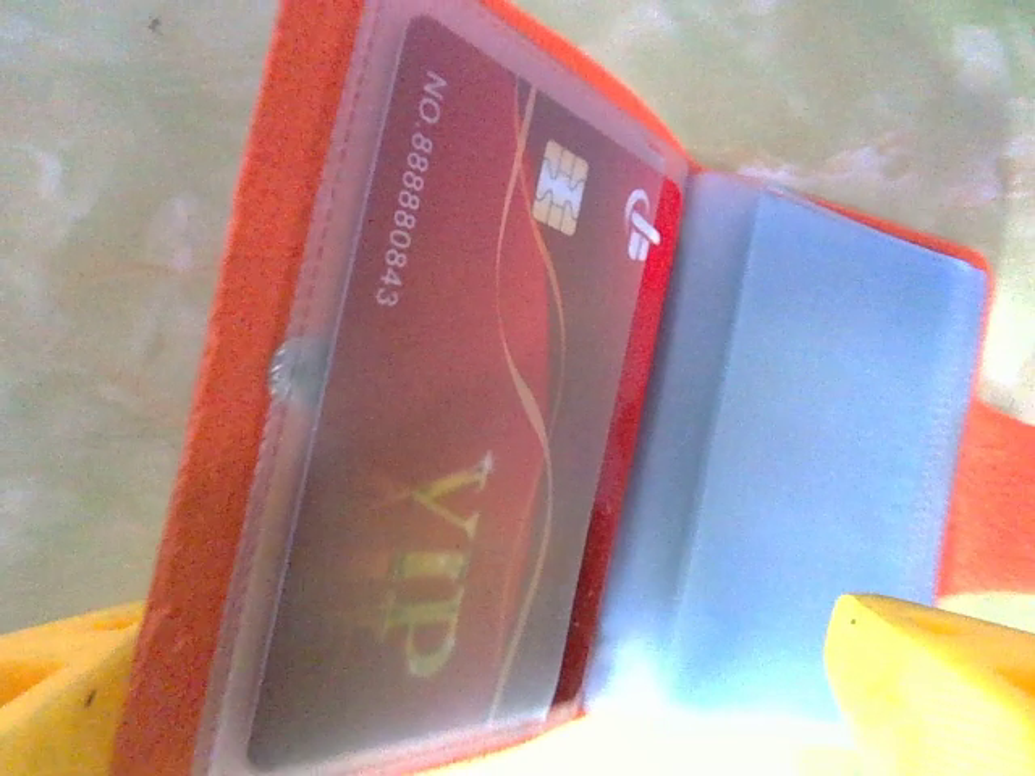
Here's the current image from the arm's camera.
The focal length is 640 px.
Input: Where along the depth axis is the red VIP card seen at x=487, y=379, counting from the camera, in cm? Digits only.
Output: 8.2
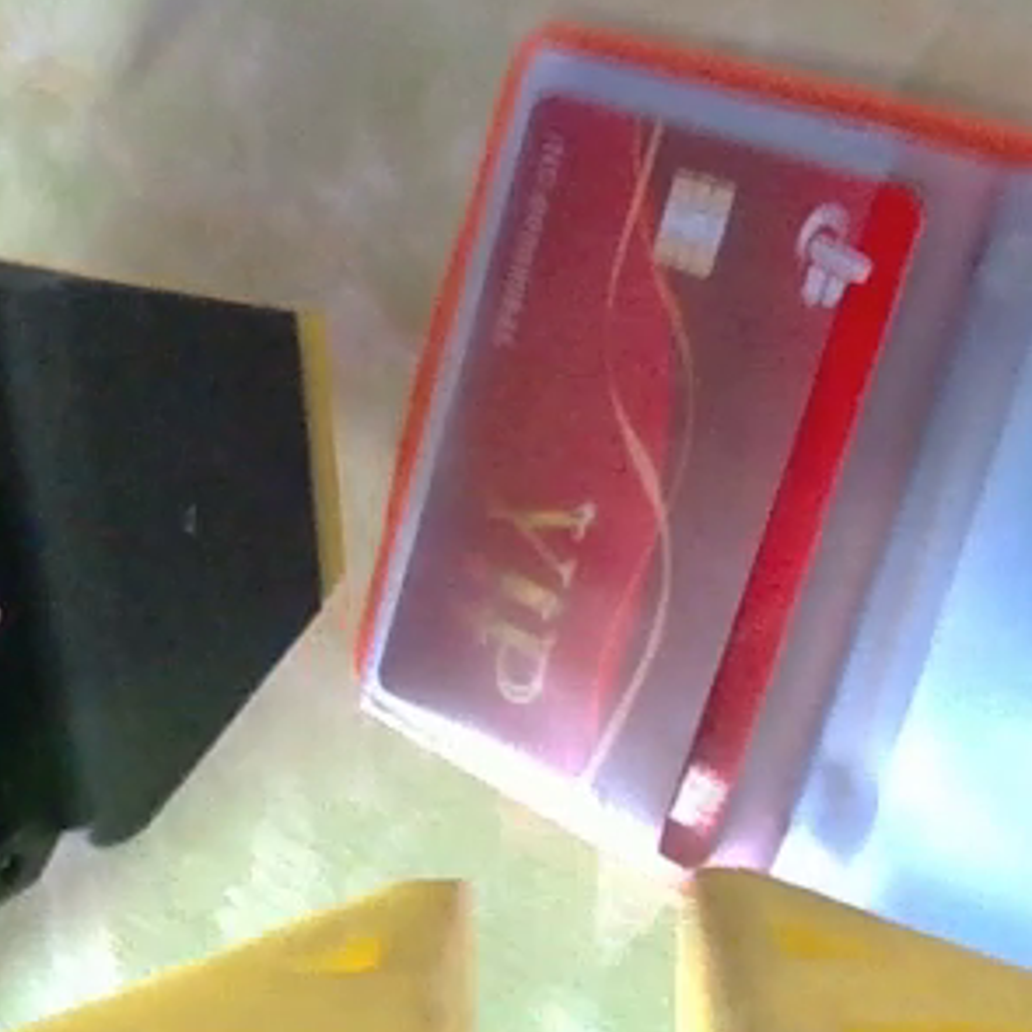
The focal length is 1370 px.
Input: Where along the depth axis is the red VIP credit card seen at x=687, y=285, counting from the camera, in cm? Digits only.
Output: 16.6
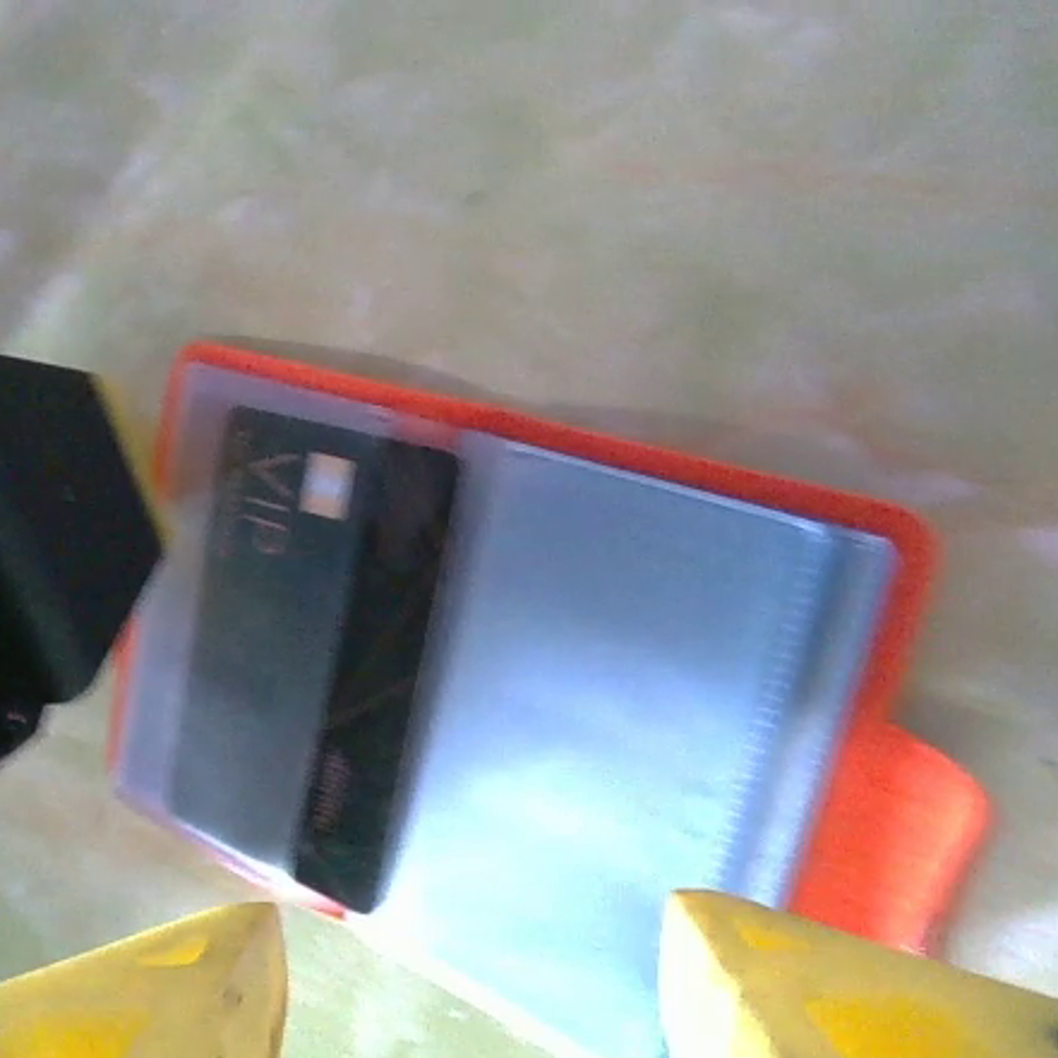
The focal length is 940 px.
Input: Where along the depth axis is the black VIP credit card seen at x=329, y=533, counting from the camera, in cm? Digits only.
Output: 17.5
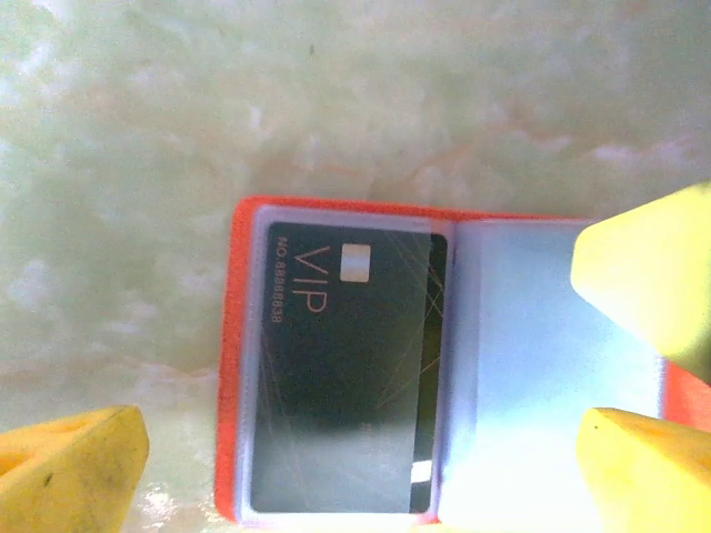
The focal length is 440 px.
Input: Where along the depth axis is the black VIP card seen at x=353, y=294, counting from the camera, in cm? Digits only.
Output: 13.1
